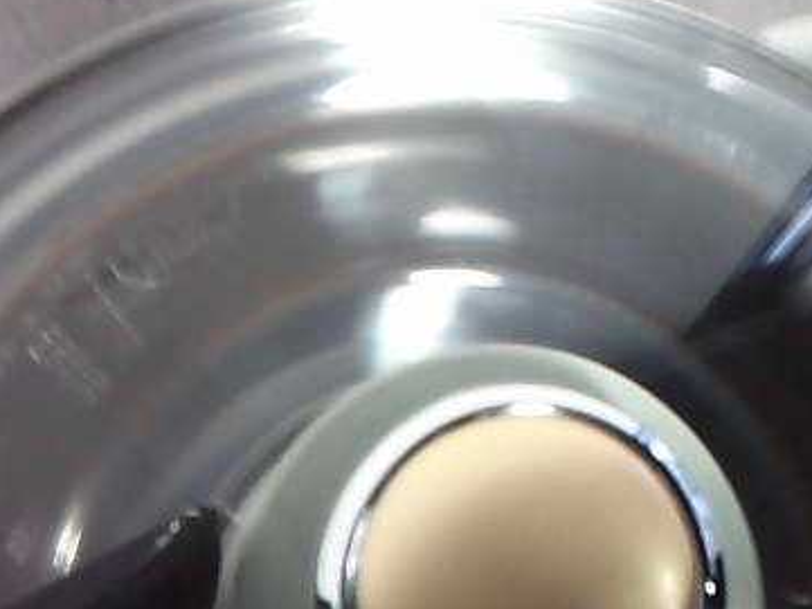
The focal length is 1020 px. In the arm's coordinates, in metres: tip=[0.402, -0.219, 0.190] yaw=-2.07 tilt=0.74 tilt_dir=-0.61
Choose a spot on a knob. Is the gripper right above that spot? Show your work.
Knob: pixel (522, 574)
Going straight down, the gripper lands at: (549, 535)
Error right in the image ≈ -0.005 m
Error up in the image ≈ -0.007 m
Image right, in the arm's axes = (cos(yaw), sin(yaw)) = (cos(-2.07), sin(-2.07)) = (-0.479, -0.878)
Image up, in the arm's axes = (-sin(yaw), cos(yaw)) = (0.878, -0.479)
Move = error right * image right + error up * image up = -0.005 * (-0.479, -0.878) + (-0.007) * (0.878, -0.479) = (-0.004, 0.008) m
Goal = tip + move = (0.402, -0.219) + (-0.004, 0.008) = (0.398, -0.211) m
Distance to move = sqrt((-0.004)^2 + 0.008^2) = 0.009 m
Lined up (within 0.02 m)? 0.009 < 0.02, so yes
